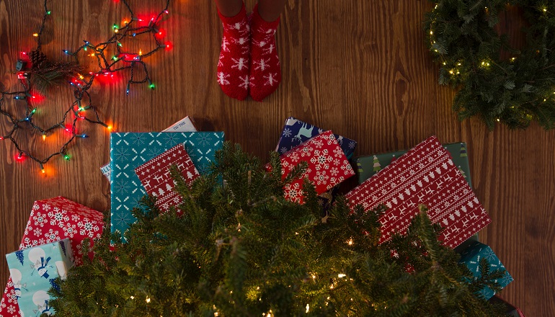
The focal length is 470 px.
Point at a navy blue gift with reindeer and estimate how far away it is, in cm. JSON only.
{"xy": [306, 133], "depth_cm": 124.7}
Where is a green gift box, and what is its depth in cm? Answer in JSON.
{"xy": [387, 158], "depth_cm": 119.6}
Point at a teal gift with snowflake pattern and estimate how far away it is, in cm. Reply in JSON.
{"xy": [145, 152], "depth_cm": 117.2}
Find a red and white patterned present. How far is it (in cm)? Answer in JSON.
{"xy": [426, 189], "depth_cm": 115.7}
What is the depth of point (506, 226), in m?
1.335
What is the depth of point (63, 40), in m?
1.316
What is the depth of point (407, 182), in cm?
115.5
